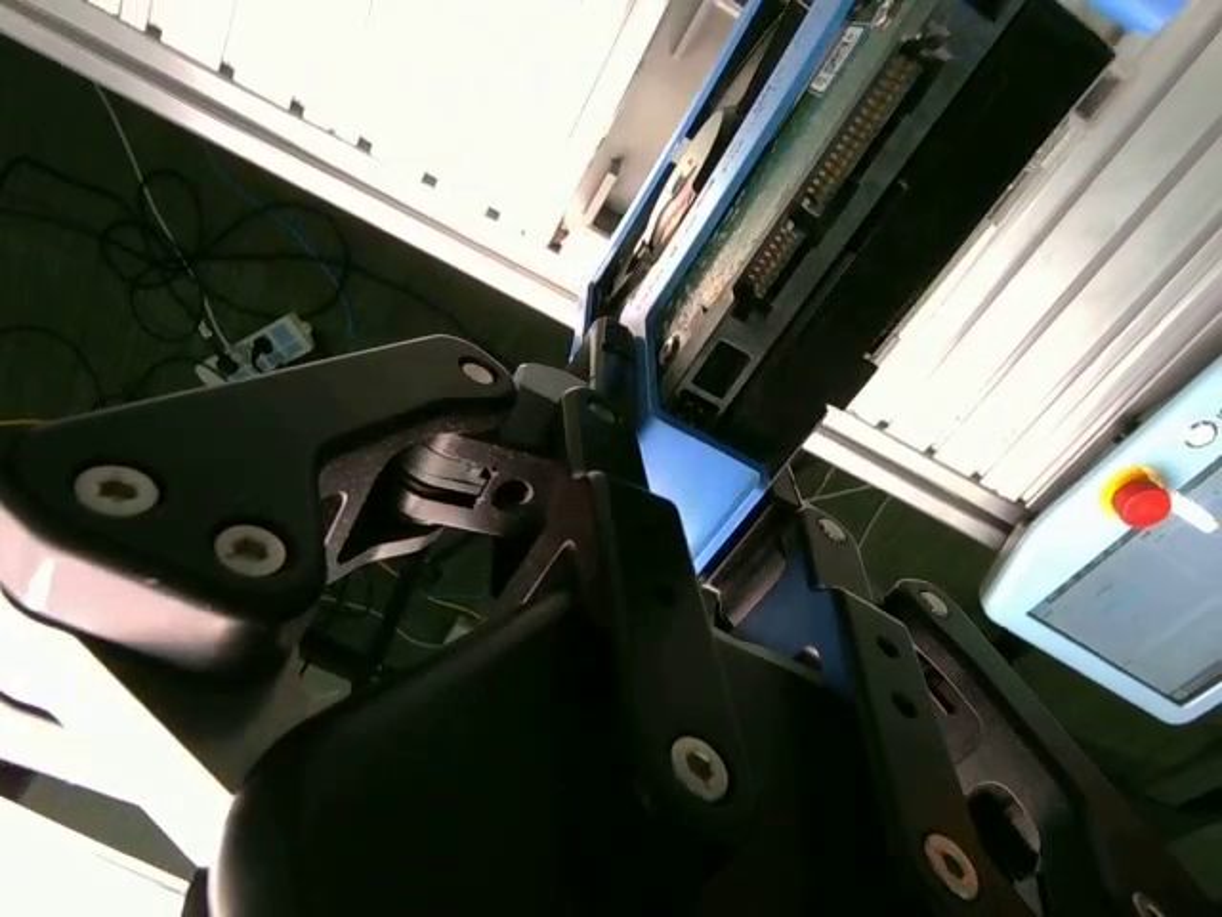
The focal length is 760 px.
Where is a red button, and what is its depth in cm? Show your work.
Pixel: (1138, 501)
Edge pixels: (1125, 485), (1160, 520)
Span in the image = √((1160 - 1125)² + (520 - 485)²) = 49 px
Physical span ≈ 2.9 cm
Depth = focal length × physical span / span in the image = 760 × 2.9 / 49 = 45.0 cm
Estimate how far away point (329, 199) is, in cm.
43.5
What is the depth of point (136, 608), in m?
0.063
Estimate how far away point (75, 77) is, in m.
1.191
